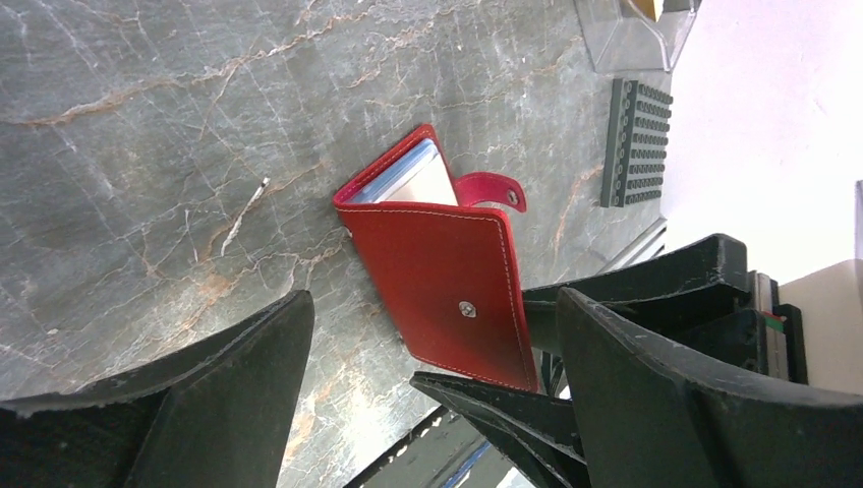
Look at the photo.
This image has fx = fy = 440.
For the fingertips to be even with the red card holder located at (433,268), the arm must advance 33 millimetres.
